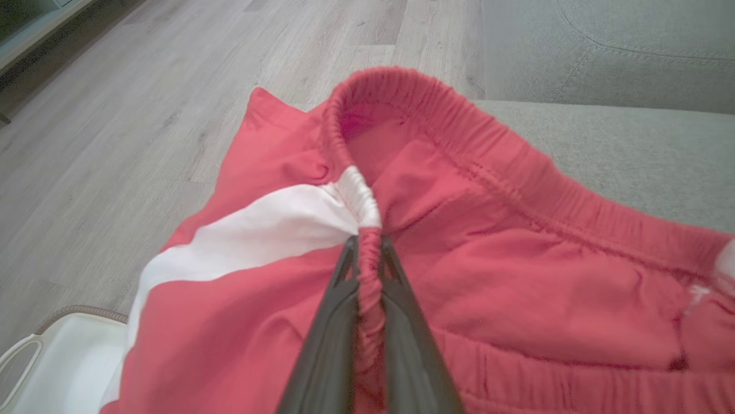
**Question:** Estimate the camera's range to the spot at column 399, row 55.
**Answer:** ~87.9 cm.

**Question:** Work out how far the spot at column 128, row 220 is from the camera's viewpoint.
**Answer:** ~68.8 cm.

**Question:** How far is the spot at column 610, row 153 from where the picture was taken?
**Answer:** ~16.4 cm.

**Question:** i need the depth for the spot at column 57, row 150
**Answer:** ~88.4 cm.

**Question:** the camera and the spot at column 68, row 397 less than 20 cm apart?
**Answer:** No.

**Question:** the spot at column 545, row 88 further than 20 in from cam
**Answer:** No.

